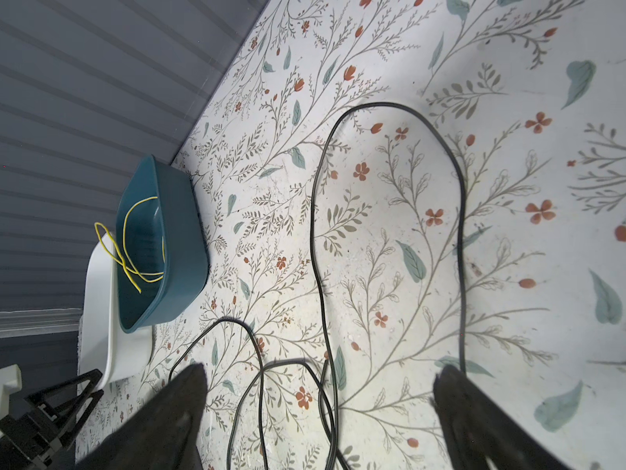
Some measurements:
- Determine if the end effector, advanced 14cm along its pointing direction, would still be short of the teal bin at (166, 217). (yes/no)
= yes
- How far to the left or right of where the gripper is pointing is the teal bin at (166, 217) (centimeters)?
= 20.2 to the left
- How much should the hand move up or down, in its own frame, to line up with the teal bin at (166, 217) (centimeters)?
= 5.8 down
